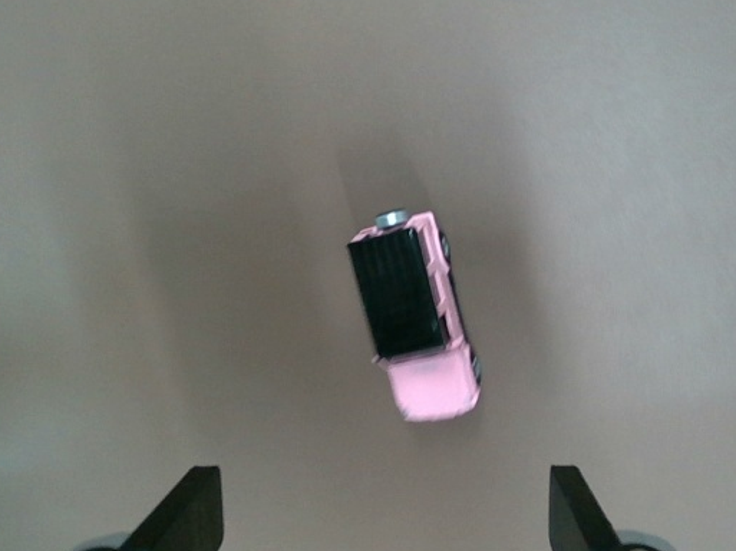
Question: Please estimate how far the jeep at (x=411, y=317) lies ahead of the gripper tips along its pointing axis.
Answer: approx. 11.9 cm

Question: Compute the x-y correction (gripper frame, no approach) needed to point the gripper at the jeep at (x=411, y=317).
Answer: 0.5 cm to the right, 2.6 cm up

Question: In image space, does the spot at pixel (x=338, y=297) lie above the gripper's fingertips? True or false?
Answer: true

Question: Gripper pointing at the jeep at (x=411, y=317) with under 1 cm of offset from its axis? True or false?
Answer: false

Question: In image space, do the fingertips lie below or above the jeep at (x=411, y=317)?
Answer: below

